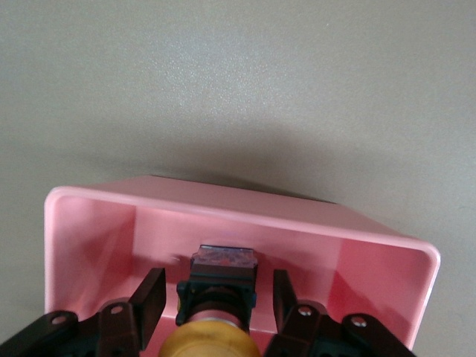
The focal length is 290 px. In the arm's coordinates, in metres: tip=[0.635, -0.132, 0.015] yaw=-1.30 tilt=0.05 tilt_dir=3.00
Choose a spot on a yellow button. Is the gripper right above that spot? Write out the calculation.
Yellow button: pixel (197, 338)
Going straight down, the gripper lands at: (223, 267)
Offset right in the image ≈ -0.004 m
Offset up in the image ≈ 0.013 m (as if seen from straight overhead; perspective puts the point's pixel below the landing spot)
Image right, in the arm's axes = (cos(yaw), sin(yaw)) = (cos(-1.30), sin(-1.30)) = (0.267, -0.964)
Image up, in the arm's axes = (-sin(yaw), cos(yaw)) = (0.964, 0.267)
Move = offset right × image right + offset up × image up = -0.004 × (0.267, -0.964) + 0.013 × (0.964, 0.267) = (0.011, 0.007) m
Target = tip + move = (0.635, -0.132) + (0.011, 0.007) = (0.646, -0.125) m
Length of the move = √(0.011² + 0.007²) = 0.013 m
Lined up (within 0.02 m)? 0.013 < 0.02, so yes
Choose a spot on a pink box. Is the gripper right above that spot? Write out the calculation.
Pink box: pixel (111, 230)
Going straight down, the gripper lands at: (223, 267)
Offset right in the image ≈ -0.055 m
Offset up in the image ≈ 0.036 m
Image right, in the arm's axes = (cos(yaw), sin(yaw)) = (cos(-1.30), sin(-1.30)) = (0.267, -0.964)
Image up, in the arm's axes = (-sin(yaw), cos(yaw)) = (0.964, 0.267)
Move = offset right × image right + offset up × image up = -0.055 × (0.267, -0.964) + 0.036 × (0.964, 0.267) = (0.020, 0.063) m
Target = tip + move = (0.635, -0.132) + (0.020, 0.063) = (0.655, -0.069) m
Length of the move = √(0.020² + 0.063²) = 0.066 m
Lined up (within 0.02 m)? 0.066 ≥ 0.02, so no
